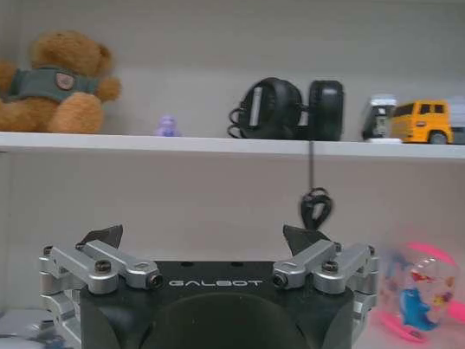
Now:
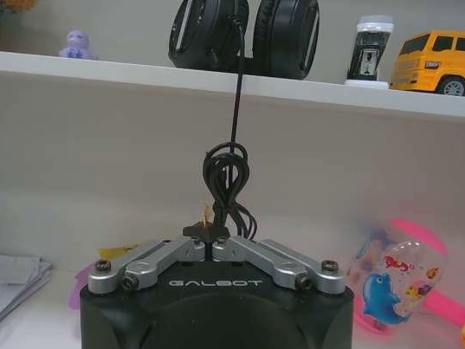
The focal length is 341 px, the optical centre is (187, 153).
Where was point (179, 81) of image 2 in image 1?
[268, 149]
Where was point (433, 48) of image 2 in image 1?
[419, 112]
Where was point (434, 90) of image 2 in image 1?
[426, 141]
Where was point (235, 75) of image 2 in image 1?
[305, 141]
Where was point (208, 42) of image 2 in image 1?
[280, 120]
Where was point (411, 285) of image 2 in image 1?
[436, 294]
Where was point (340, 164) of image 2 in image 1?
[359, 203]
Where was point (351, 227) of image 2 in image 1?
[375, 254]
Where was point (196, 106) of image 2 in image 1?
[241, 166]
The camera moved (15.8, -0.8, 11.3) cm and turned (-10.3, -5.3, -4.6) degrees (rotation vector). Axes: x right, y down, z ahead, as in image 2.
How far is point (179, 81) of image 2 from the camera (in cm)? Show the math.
Match in image 1: (268, 149)
Lens distortion: small
With the camera's turn undone = (268, 149) rotated by (10.3, 5.3, 4.6) degrees = (307, 94)
Parallax in x = 307 - 179 = 128 px
Pixels from centre = 307 - 187 = 120 px
Depth = (focal length × move right - pixels from centre × move ahead) / parallax = (341 × 15.8 - 120 × 11.3) / 128 = (5387.8 - 1356) / 128 = 4031.8 / 128 = 31.5 cm
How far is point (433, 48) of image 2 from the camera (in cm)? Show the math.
Match in image 1: (419, 112)
Lens distortion: small
With the camera's turn undone = (419, 112) rotated by (10.3, 5.3, 4.6) degrees = (484, 65)
Parallax in x = 484 - 433 = 51 px
Pixels from centre = 484 - 187 = 297 px
Depth = (focal length × move right - pixels from centre × move ahead) / parallax = (341 × 15.8 - 297 × 11.3) / 51 = (5387.8 - 3356.1) / 51 = 2031.7 / 51 = 39.8 cm
